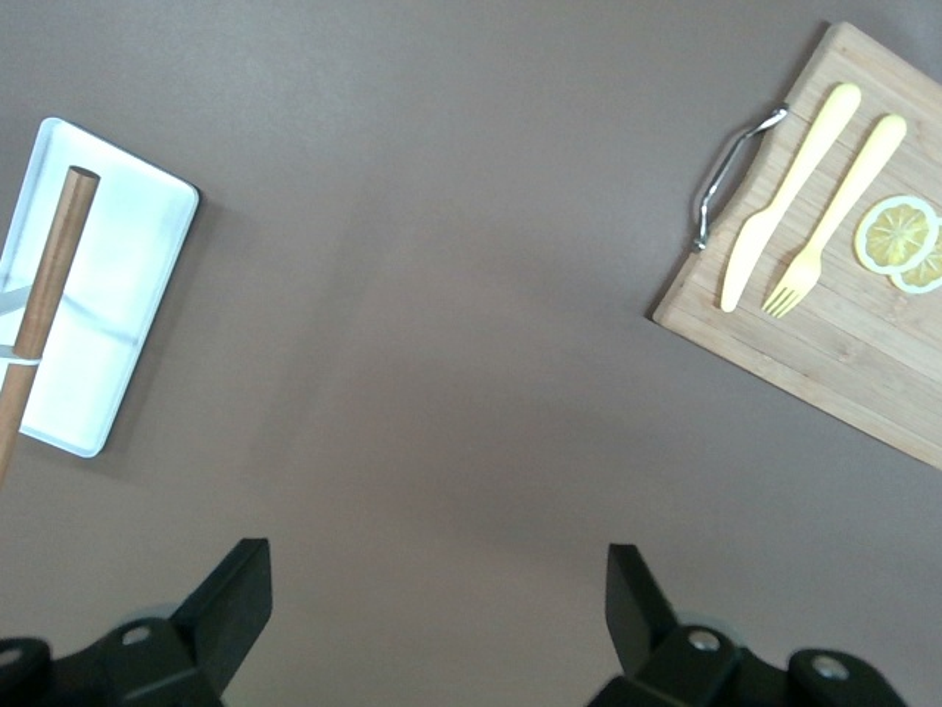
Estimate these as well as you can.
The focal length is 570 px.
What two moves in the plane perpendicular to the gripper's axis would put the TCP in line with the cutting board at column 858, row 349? right 32.0 cm, up 4.4 cm
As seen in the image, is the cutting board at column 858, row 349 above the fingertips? yes
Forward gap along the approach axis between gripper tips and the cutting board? about 29.9 cm
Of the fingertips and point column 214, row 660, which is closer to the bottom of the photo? point column 214, row 660
